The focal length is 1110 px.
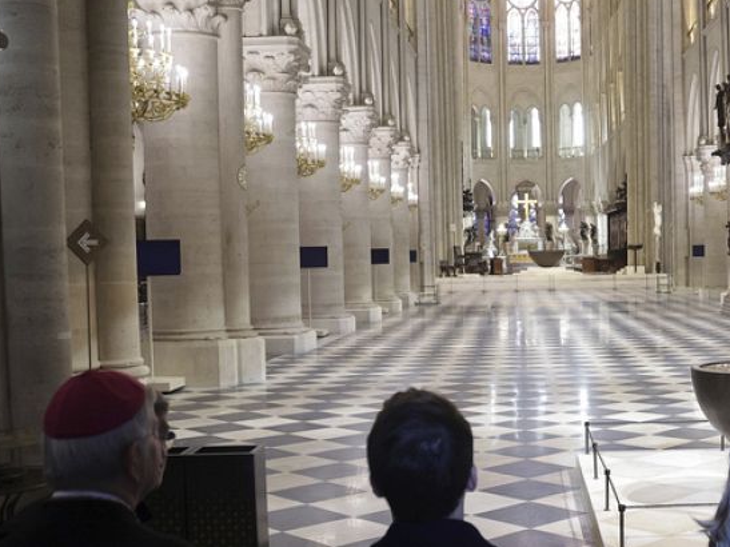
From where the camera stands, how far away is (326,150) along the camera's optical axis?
20.6 metres

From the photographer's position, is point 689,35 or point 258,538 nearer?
point 258,538

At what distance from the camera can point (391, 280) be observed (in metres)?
29.1

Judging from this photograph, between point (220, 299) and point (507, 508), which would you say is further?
point (220, 299)

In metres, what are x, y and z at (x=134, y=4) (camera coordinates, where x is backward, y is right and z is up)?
(-13.44, -2.64, 3.12)

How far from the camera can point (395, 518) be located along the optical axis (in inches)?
82.8

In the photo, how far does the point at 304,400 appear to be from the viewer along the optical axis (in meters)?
12.0

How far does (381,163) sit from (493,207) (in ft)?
157

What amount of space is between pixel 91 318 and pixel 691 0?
30.6m

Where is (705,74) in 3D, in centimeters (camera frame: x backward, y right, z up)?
(-3174, 1001, 591)

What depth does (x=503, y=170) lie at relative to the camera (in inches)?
2949

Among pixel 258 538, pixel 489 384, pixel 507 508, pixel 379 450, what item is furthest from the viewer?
pixel 489 384

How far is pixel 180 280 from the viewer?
13454mm

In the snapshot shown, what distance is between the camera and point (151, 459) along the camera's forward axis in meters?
2.39

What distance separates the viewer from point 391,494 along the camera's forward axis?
6.83 ft

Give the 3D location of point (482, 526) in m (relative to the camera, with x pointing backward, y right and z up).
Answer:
(-6.54, 0.70, -1.50)

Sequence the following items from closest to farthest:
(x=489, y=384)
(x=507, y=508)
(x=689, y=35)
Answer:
(x=507, y=508) → (x=489, y=384) → (x=689, y=35)

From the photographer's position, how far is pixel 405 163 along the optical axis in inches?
1289

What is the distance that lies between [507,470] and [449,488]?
242 inches

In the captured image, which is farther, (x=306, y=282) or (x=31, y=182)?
(x=306, y=282)

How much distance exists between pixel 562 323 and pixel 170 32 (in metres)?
10.9

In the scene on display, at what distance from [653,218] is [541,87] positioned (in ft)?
115

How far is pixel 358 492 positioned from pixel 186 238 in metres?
6.64
